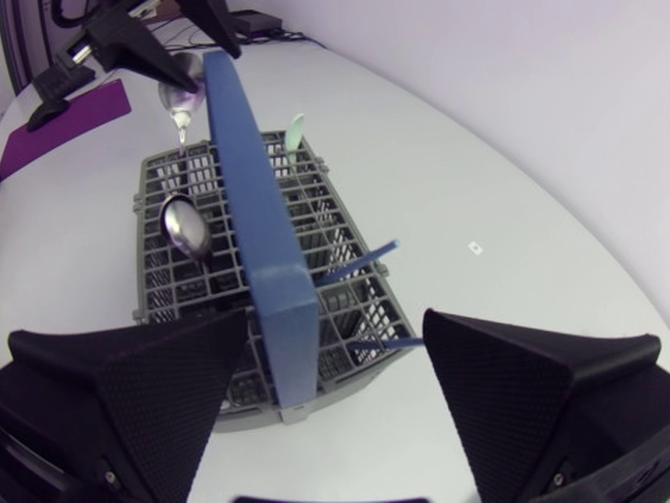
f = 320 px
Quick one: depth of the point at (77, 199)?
34.7 cm
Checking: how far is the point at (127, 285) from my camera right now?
28.9 cm
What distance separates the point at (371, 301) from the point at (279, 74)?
63.0 cm
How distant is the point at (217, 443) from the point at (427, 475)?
18.1 cm
